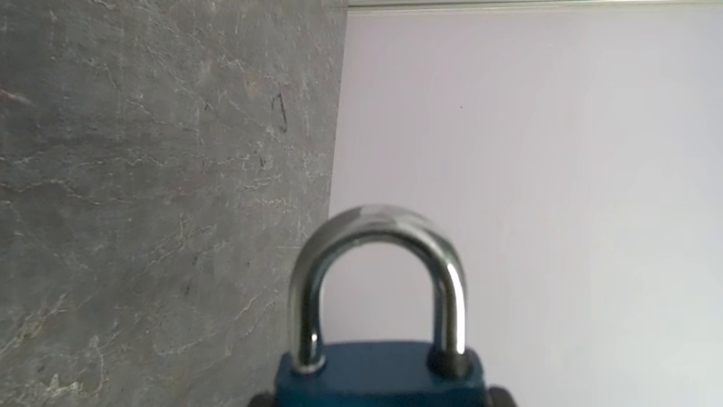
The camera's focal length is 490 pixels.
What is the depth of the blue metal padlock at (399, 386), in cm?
8.2
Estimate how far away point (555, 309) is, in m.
0.669
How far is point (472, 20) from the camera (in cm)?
81.2
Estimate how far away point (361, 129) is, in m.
0.778
